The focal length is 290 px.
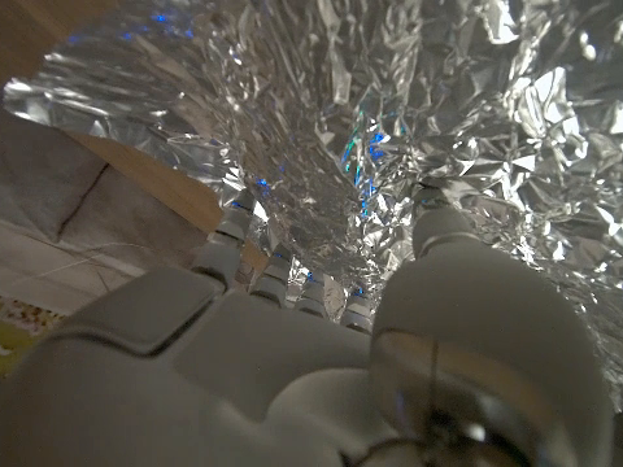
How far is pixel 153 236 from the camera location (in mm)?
414

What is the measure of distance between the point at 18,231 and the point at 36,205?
1.17 inches

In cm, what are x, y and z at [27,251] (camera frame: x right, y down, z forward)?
(-30.0, 1.8, 32.5)

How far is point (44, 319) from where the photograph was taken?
1.056 ft

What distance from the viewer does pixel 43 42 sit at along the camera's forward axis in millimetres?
243

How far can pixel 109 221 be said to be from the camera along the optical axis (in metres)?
0.379

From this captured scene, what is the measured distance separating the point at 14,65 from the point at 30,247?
6.43 inches

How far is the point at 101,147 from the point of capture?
0.358 m

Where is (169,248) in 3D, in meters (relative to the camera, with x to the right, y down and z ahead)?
(-0.202, 0.021, 0.428)

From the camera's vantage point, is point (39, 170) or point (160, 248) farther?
point (160, 248)

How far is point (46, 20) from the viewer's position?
0.221 meters

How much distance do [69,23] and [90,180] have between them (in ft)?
0.664

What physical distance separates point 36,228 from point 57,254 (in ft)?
0.102

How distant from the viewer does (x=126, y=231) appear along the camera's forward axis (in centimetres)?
39.0

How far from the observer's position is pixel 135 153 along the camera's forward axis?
1.114 feet

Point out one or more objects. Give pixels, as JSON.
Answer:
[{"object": "shiny foil", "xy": [428, 143]}]
